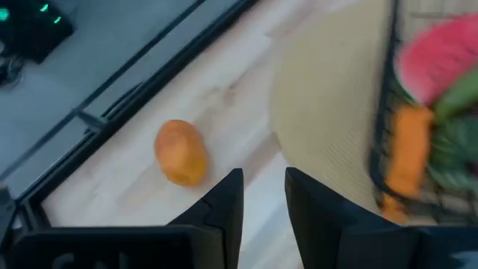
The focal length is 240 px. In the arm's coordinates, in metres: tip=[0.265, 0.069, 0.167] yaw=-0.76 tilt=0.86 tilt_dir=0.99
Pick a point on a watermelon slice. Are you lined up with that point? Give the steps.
Watermelon slice: at (438, 56)
Going straight down, the gripper lands at: (284, 231)
Offset right in the picture ≈ 0.179 m
Offset up in the picture ≈ 0.162 m
Picture right, in the arm's axes = (cos(yaw), sin(yaw)) = (cos(-0.76), sin(-0.76)) = (0.725, -0.689)
Picture up, in the arm's axes = (-sin(yaw), cos(yaw)) = (0.689, 0.725)
Move = offset right * picture right + offset up * picture up = 0.179 * (0.725, -0.689) + 0.162 * (0.689, 0.725) = (0.241, -0.006) m
New position = tip + move = (0.265, 0.069) + (0.241, -0.006) = (0.506, 0.063) m
Distance to move = sqrt(0.241^2 + (-0.006)^2) = 0.241 m
Lined up (within 0.02 m)? 0.241 >= 0.02, so no
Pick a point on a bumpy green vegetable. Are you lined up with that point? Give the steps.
Bumpy green vegetable: at (458, 98)
Going straight down, the gripper lands at: (284, 231)
Offset right in the picture ≈ 0.185 m
Offset up in the picture ≈ 0.113 m
Picture right, in the arm's axes = (cos(yaw), sin(yaw)) = (cos(-0.76), sin(-0.76)) = (0.725, -0.689)
Picture up, in the arm's axes = (-sin(yaw), cos(yaw)) = (0.689, 0.725)
Move = offset right * picture right + offset up * picture up = 0.185 * (0.725, -0.689) + 0.113 * (0.689, 0.725) = (0.212, -0.046) m
New position = tip + move = (0.265, 0.069) + (0.212, -0.046) = (0.477, 0.023) m
Distance to move = sqrt(0.212^2 + (-0.046)^2) = 0.217 m
Lined up (within 0.02 m)? 0.217 >= 0.02, so no
